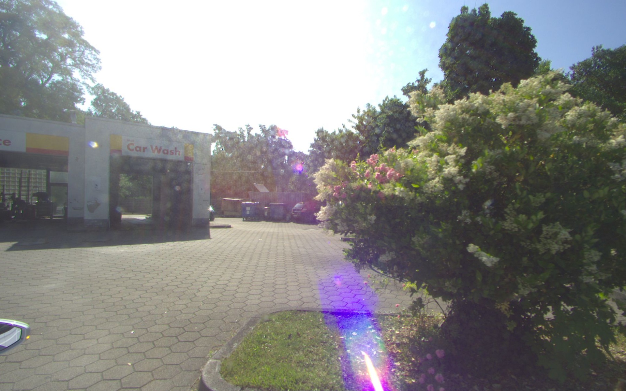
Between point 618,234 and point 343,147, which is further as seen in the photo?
point 343,147

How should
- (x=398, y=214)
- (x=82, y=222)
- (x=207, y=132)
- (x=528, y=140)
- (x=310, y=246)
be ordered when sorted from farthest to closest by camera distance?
(x=207, y=132)
(x=82, y=222)
(x=310, y=246)
(x=398, y=214)
(x=528, y=140)

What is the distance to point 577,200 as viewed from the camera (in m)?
1.94

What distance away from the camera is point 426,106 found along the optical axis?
9.91 ft

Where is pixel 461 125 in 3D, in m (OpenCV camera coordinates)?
(1.08, -0.54, 2.33)

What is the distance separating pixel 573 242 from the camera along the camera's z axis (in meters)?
1.91

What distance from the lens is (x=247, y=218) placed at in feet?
79.9

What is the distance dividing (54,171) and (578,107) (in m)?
26.9

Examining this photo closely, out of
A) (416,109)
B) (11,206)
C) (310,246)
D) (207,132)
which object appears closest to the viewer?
(416,109)

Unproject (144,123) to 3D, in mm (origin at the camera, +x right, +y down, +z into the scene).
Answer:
(-7632, -3390, 14494)

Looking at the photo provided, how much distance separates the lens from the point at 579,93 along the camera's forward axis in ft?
7.26

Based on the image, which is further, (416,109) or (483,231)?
(416,109)

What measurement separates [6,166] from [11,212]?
9.88 feet

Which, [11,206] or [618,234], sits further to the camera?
[11,206]

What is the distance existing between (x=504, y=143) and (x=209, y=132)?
15664 millimetres

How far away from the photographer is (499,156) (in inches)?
76.9

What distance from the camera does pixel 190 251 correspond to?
8.03m

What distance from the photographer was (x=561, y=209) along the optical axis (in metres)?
1.95

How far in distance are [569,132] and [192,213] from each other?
51.2ft

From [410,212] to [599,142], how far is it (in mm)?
1328

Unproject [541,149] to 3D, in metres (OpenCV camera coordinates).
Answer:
(1.51, -0.33, 2.12)

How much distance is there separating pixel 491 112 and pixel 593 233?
0.98 metres

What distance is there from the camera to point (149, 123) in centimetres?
1459
